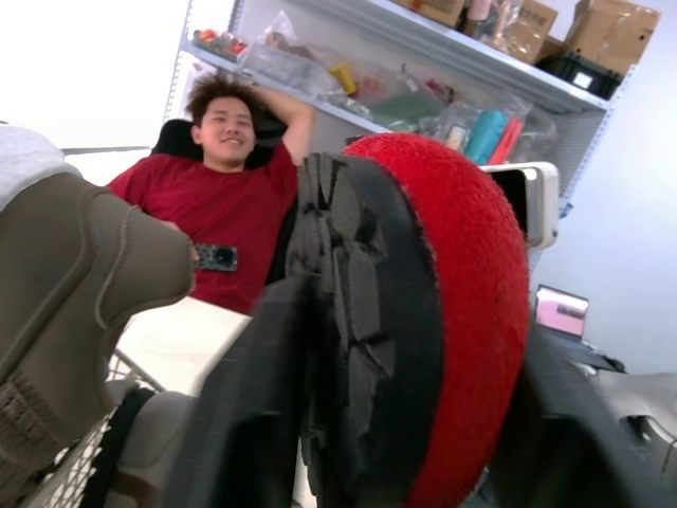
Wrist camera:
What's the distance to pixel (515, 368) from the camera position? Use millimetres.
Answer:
Approximately 60 millimetres.
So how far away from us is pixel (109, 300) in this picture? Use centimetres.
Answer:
Somewhere near 15.1 centimetres.
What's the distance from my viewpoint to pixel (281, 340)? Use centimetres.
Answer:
6.9 centimetres or so.
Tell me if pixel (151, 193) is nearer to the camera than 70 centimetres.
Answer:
no
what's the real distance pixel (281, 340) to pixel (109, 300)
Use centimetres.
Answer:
11.2 centimetres or so.
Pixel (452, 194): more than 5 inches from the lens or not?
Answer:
no
